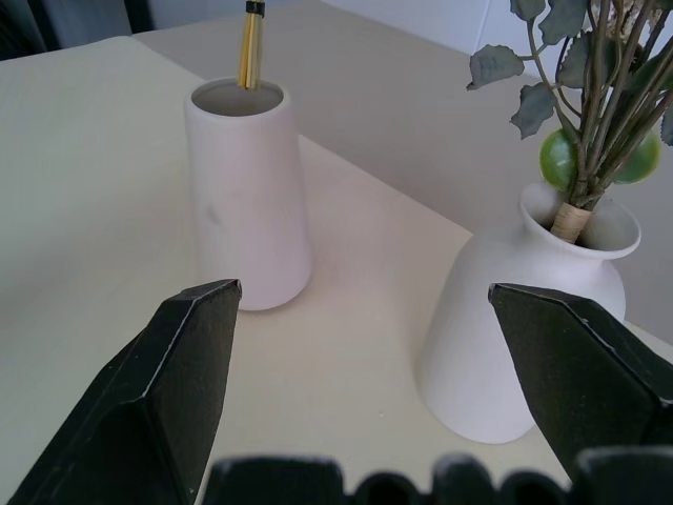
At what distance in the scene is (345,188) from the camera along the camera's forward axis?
412 mm

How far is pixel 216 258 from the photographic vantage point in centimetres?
26.1

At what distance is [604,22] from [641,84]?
2.6 centimetres

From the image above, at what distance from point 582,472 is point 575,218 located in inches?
6.10

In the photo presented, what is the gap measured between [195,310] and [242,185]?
15.9 centimetres

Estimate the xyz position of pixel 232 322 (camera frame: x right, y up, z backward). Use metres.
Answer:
(-0.023, -0.017, -0.099)

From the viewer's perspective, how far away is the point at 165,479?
6.4 cm

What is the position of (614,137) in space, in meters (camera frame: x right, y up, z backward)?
(0.107, 0.043, -0.156)

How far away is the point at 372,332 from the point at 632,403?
0.235 m

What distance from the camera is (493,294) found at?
0.339 ft

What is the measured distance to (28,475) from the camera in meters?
0.051

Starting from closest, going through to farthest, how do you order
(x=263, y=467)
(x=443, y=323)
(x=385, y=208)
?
(x=263, y=467)
(x=443, y=323)
(x=385, y=208)

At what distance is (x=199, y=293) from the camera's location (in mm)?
83

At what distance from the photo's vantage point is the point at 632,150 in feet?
0.509

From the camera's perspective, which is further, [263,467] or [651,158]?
[651,158]

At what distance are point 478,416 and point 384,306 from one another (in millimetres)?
107

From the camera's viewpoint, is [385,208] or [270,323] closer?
[270,323]

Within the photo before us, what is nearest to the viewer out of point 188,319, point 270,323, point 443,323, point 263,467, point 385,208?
point 263,467

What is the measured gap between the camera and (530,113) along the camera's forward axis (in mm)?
154

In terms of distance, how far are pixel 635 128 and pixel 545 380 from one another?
0.120 m

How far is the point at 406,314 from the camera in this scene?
0.307 metres

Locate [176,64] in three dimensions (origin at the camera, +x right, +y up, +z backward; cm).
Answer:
(-22.9, 27.6, -61.0)

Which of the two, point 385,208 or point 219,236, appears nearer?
point 219,236
